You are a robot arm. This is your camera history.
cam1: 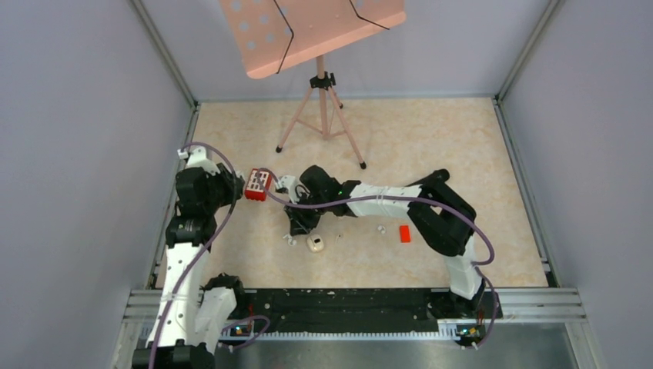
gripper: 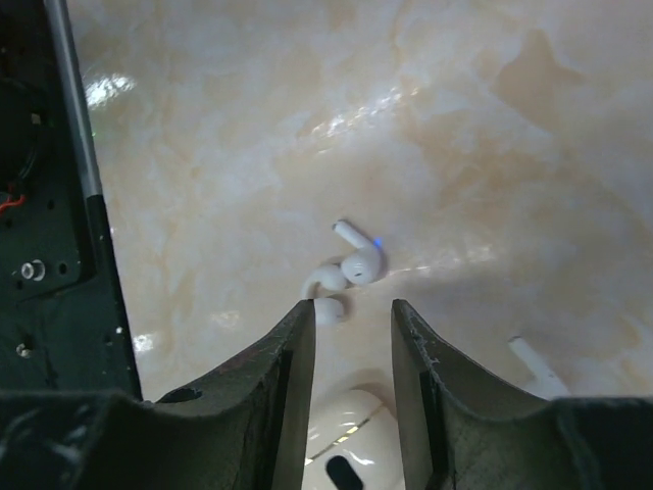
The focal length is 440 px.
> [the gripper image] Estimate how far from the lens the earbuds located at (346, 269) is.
It's about 201 mm away.
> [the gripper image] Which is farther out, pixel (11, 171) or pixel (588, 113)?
Pixel (11, 171) is deeper.
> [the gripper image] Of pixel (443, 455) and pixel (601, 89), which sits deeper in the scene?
Probably pixel (601, 89).
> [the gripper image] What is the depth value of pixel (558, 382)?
Pixel (558, 382) sits about 166 mm away.
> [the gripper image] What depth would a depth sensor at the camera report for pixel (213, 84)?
Close to 241 mm.
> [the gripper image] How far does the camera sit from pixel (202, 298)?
Maybe 244 mm.
